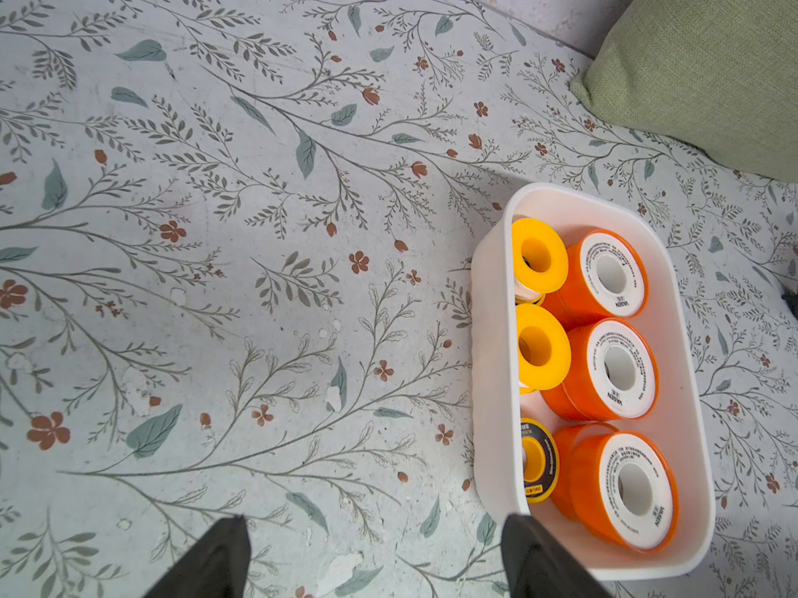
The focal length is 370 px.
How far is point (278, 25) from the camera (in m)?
0.309
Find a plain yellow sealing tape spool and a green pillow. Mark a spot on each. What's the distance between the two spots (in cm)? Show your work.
Plain yellow sealing tape spool: at (541, 257), depth ≈ 29.2 cm
Green pillow: at (769, 81), depth ≈ 35.2 cm
Gap across the image ≈ 29.6 cm
Depth gap = 35.2 - 29.2 = 6.0 cm
Straight-line distance = √(gap across the image² + depth gap²) = √(29.6² + 6.0²) = 30.2 cm
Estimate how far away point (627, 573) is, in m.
0.220
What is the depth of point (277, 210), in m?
0.269
